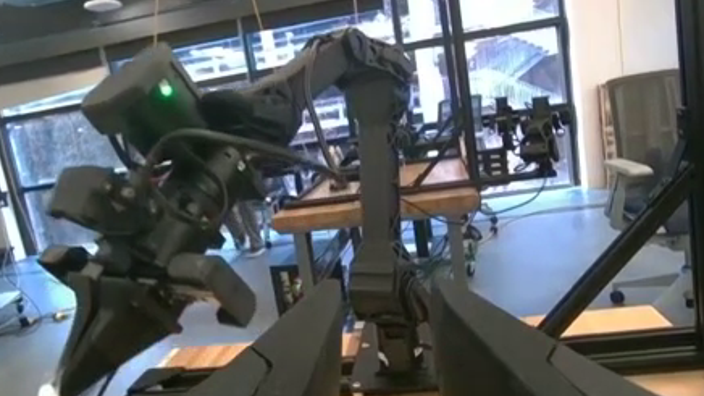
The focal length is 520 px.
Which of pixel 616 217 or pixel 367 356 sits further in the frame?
pixel 616 217

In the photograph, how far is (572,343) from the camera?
65.5 centimetres

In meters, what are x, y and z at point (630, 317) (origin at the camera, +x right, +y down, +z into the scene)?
(0.386, 0.166, 0.728)

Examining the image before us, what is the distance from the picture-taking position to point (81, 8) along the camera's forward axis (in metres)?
4.501

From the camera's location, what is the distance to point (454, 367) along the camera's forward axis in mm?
90

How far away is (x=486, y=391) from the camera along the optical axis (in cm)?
7.6

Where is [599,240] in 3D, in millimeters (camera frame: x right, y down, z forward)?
(1691, 288, 3590)

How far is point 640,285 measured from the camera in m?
2.743

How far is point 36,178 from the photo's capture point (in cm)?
484.1

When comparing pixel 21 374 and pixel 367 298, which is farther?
pixel 21 374

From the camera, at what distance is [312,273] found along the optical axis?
1992 millimetres

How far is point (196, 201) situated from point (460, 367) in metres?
0.313

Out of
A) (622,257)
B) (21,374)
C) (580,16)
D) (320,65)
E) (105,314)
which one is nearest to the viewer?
(105,314)

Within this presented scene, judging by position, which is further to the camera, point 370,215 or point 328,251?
point 328,251

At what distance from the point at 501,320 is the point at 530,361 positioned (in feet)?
0.046

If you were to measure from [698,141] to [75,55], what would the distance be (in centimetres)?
509.4

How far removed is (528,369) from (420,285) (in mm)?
578

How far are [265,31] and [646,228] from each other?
416.3 cm

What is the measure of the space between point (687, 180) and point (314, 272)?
5.096 ft

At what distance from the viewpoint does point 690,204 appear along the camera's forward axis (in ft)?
1.859

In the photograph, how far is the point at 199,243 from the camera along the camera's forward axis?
364mm

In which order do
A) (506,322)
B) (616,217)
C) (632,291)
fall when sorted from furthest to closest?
(632,291) → (616,217) → (506,322)

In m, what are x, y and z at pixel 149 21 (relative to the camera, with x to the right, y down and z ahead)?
(-1.749, -1.516, 4.465)
